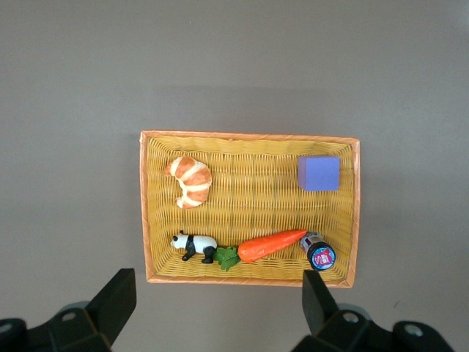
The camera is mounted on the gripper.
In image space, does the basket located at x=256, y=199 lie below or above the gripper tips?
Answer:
above
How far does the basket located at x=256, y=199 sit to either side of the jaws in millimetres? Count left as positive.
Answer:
-50
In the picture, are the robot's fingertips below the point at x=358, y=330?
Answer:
no
